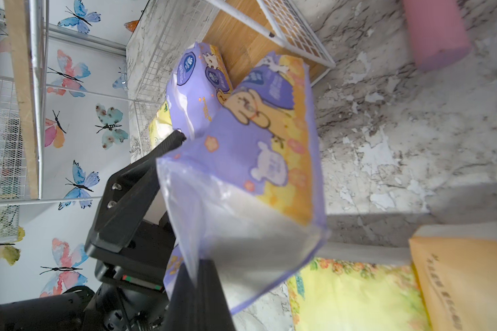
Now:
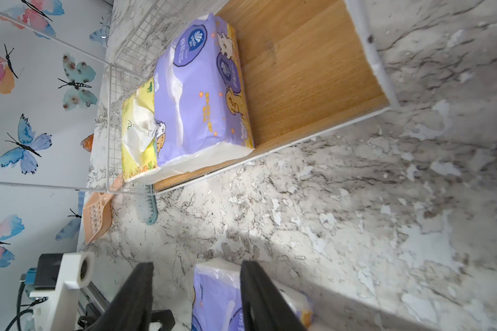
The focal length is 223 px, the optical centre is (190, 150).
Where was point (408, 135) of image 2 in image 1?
[347, 82]
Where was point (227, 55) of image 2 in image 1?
[213, 67]
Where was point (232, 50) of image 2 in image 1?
[217, 62]
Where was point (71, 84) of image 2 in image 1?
[106, 127]
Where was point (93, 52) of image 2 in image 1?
[119, 95]
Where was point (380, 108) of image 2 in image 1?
[324, 70]
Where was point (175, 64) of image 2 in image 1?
[178, 84]
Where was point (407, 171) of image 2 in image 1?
[352, 108]
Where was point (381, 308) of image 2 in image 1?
[359, 212]
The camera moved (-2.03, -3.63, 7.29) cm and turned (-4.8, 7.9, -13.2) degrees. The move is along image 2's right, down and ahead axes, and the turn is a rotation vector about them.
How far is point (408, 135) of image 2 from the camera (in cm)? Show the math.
Same point in image 1: (347, 82)
Lens distortion: small, but non-square pixels can throw off triangulation
Depth ≈ 15.5 cm
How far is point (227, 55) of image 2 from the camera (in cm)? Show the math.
Same point in image 1: (213, 67)
Lens distortion: small, but non-square pixels can throw off triangulation
Depth ≈ 22.3 cm
